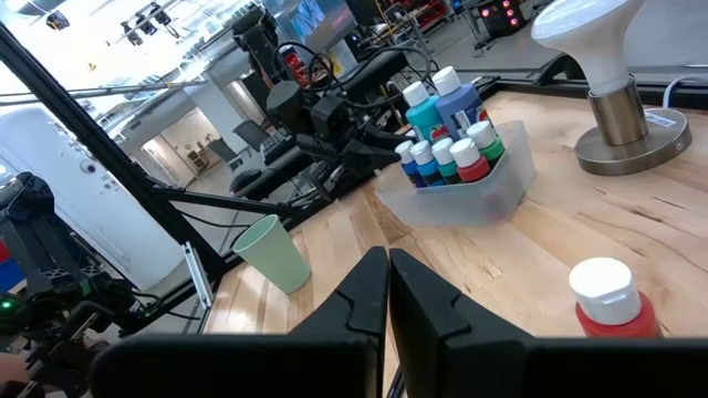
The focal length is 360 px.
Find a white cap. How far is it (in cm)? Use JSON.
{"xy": [601, 280], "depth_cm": 17.5}
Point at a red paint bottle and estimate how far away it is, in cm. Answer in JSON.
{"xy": [615, 314], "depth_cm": 17.0}
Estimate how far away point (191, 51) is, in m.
4.372
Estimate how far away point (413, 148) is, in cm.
46.6
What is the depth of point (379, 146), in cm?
52.3
